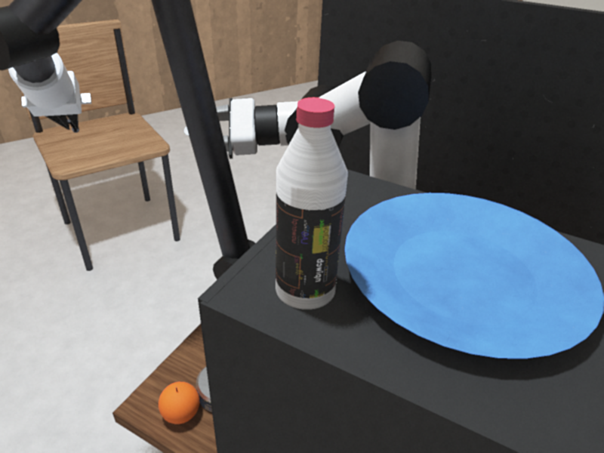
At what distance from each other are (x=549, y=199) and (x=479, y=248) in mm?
481

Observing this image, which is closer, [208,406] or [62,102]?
[62,102]

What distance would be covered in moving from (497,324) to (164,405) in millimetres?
501

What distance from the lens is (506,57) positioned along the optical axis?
0.848 meters

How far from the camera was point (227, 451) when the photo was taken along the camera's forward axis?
622 mm

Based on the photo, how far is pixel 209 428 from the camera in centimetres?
74.1

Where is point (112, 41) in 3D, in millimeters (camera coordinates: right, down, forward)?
(-768, -747, 1944)

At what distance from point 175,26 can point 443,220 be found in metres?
0.404

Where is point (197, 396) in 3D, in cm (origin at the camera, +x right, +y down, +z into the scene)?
(-16.1, 26.2, 74.0)

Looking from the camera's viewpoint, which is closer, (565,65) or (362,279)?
(362,279)

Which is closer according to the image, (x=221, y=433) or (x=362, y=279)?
(x=362, y=279)

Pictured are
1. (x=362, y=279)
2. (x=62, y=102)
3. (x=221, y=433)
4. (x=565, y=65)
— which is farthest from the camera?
(x=565, y=65)

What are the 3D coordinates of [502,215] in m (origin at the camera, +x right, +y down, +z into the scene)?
(0.244, -0.013, 0.586)

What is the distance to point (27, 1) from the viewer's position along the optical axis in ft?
1.714

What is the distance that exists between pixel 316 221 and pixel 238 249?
0.365m

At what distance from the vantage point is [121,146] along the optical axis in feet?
6.171

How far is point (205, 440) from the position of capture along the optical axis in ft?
2.380

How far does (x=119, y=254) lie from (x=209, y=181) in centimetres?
153.1

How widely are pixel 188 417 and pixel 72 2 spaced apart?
57.9cm

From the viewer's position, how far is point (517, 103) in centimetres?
87.8

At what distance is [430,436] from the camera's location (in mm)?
402

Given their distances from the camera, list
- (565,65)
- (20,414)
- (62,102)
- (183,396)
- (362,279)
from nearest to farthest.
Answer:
(362,279) < (62,102) < (183,396) < (565,65) < (20,414)

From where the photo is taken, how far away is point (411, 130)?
71.0cm
